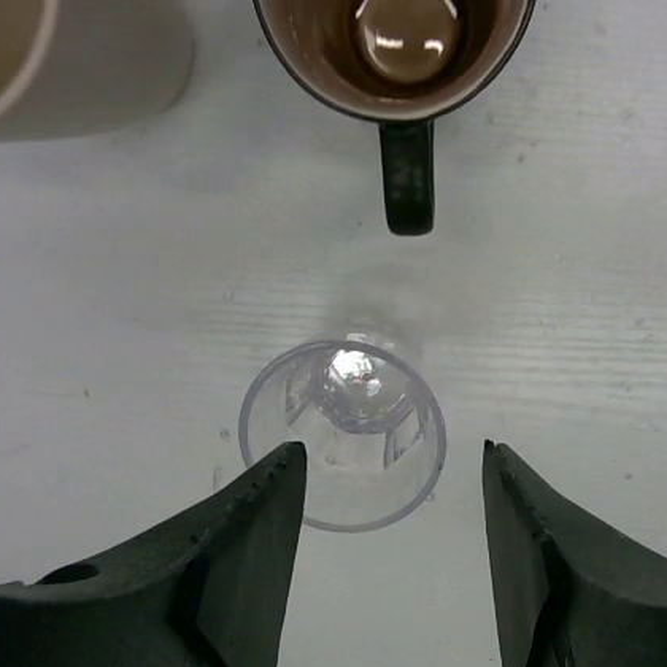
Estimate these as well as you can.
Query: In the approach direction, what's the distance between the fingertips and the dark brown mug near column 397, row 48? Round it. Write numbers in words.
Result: Six inches
